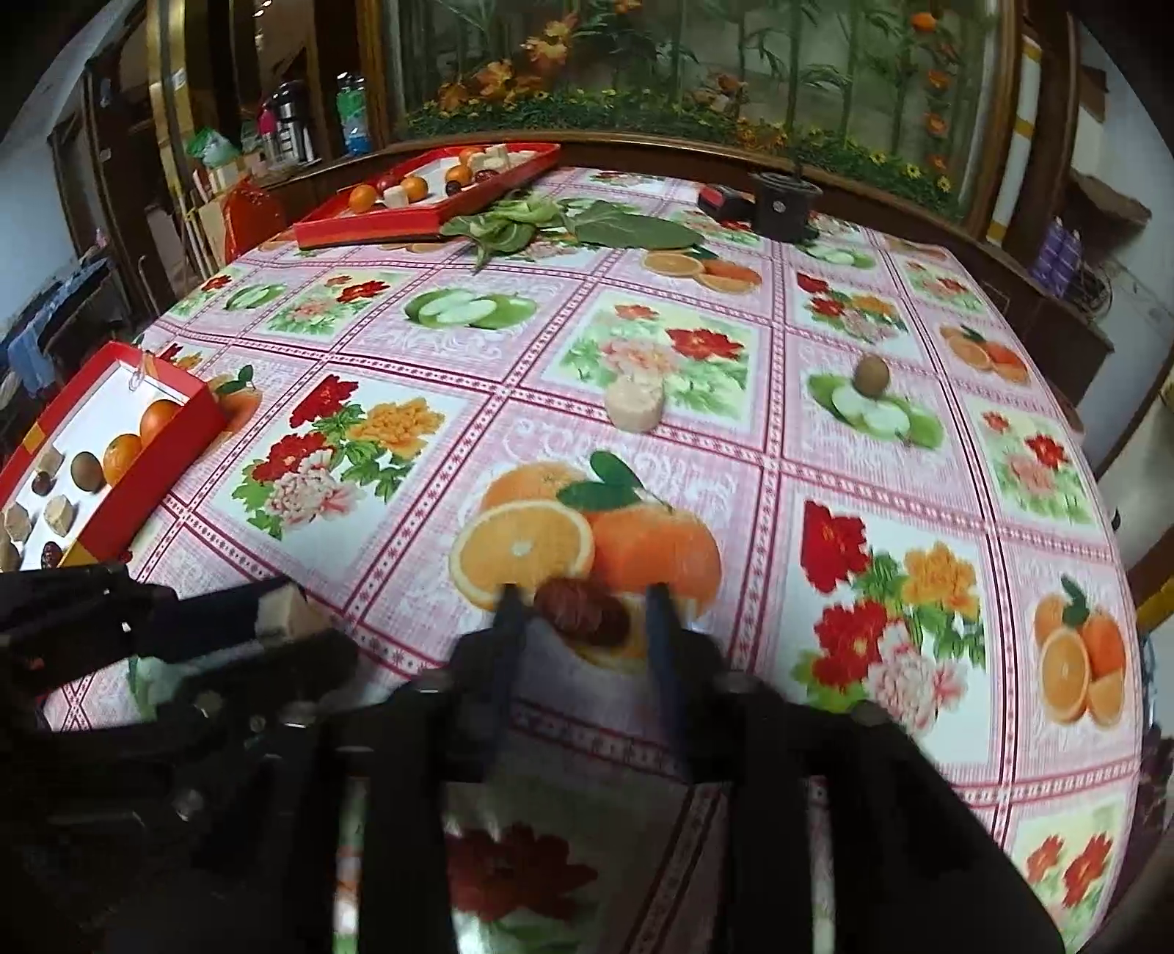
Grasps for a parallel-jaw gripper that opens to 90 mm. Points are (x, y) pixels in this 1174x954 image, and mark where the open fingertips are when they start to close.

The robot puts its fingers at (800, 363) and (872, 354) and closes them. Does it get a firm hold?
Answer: No

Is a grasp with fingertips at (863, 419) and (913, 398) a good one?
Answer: No

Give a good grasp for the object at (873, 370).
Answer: [[823, 350], [912, 424]]

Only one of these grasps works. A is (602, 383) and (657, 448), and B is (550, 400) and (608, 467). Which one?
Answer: A

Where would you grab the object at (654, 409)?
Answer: [[577, 405], [689, 418]]

